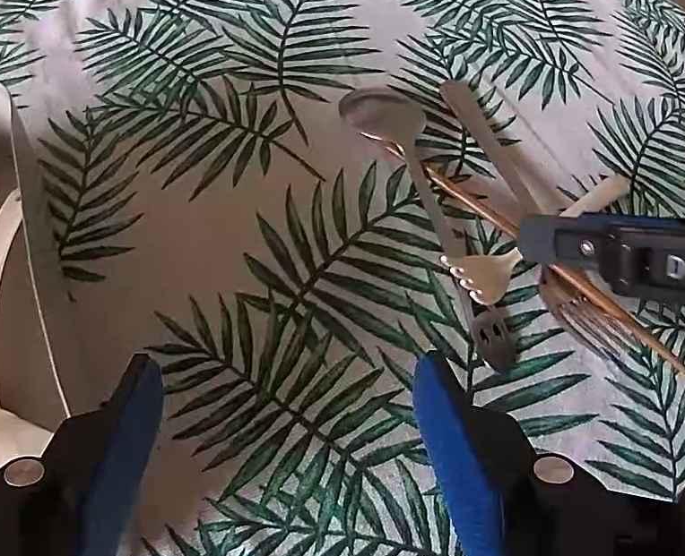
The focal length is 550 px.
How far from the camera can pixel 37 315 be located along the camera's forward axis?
0.203 m

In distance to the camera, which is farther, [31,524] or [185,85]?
[185,85]

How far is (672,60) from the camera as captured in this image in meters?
0.360

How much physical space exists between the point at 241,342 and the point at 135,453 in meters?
0.114

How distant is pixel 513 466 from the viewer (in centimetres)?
8.7

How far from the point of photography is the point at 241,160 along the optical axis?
0.836 ft

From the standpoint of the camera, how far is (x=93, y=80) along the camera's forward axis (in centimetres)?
26.8

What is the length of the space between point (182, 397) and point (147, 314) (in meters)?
0.038

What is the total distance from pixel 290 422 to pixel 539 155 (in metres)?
0.192

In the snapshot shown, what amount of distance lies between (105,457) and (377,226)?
179 millimetres

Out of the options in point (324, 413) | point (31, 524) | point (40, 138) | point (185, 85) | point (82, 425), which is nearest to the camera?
point (31, 524)

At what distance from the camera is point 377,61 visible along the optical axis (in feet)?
0.988

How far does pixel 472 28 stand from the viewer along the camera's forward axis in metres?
0.331

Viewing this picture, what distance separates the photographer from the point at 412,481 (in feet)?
0.645

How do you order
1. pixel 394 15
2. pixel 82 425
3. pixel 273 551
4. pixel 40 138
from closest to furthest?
1. pixel 82 425
2. pixel 273 551
3. pixel 40 138
4. pixel 394 15

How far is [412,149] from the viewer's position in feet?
0.844

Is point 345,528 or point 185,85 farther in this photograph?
point 185,85

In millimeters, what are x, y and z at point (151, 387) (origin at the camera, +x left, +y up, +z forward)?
(41, -25, 115)

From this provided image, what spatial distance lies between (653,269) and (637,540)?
89 millimetres

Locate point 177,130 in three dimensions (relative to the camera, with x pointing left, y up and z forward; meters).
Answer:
(0.081, 0.073, 0.258)

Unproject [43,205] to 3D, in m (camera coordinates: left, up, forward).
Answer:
(0.130, 0.030, 0.214)

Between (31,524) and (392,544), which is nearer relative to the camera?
(31,524)
